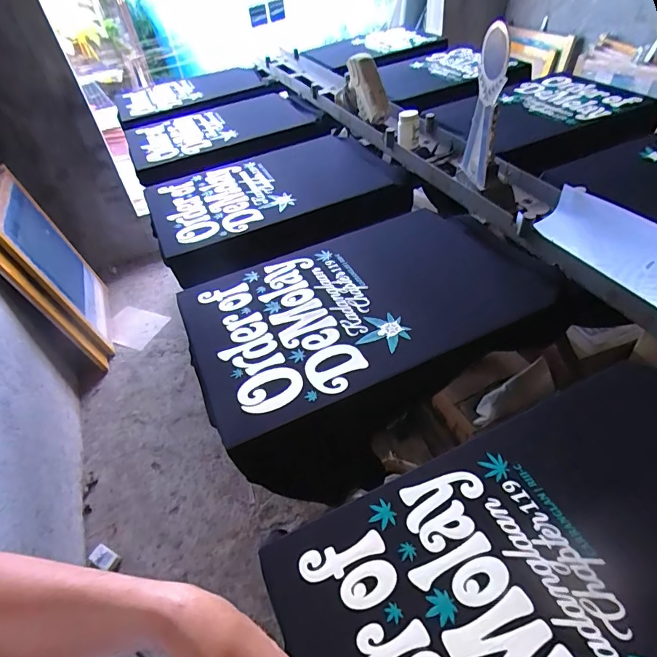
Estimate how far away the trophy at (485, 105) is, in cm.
96.2
